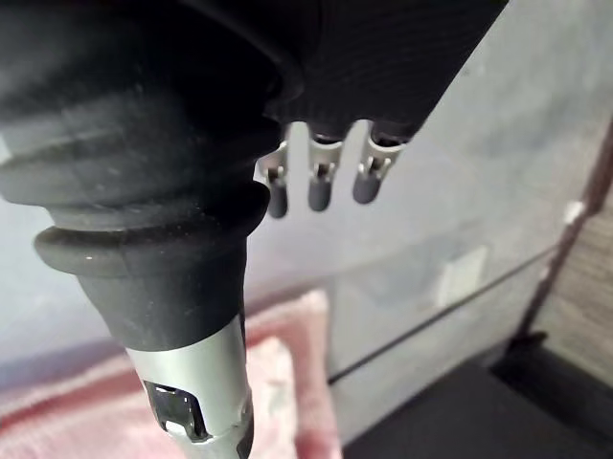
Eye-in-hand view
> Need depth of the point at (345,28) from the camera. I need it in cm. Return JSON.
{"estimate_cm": 5.0}
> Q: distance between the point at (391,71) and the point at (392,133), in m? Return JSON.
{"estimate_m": 0.043}
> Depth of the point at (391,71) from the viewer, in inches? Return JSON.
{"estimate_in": 2.5}
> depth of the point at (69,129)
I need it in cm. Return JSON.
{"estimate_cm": 4.1}
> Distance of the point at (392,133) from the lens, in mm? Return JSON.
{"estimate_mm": 105}
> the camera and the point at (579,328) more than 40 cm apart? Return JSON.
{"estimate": true}
